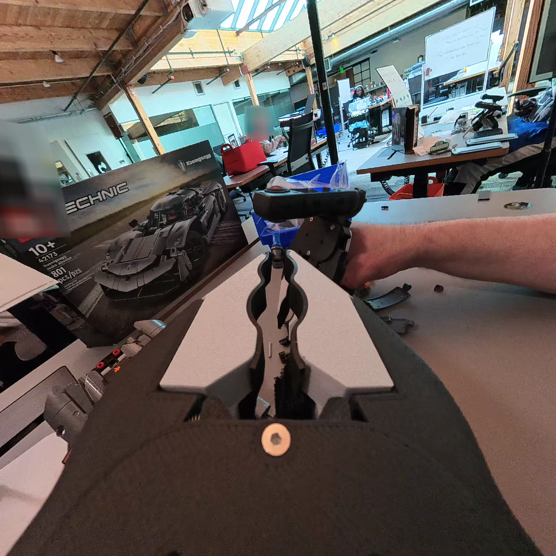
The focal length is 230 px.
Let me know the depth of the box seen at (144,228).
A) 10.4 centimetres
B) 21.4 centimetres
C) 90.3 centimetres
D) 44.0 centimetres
D) 44.0 centimetres
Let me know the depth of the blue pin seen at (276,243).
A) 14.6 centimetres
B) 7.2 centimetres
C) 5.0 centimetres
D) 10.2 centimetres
A) 14.6 centimetres
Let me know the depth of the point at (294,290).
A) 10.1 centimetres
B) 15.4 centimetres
A) 10.1 centimetres
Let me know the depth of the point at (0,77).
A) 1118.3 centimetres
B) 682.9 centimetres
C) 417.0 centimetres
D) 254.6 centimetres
C) 417.0 centimetres
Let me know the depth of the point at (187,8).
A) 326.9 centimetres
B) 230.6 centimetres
A) 326.9 centimetres
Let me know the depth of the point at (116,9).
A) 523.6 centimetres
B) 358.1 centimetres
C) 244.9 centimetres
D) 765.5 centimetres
B) 358.1 centimetres
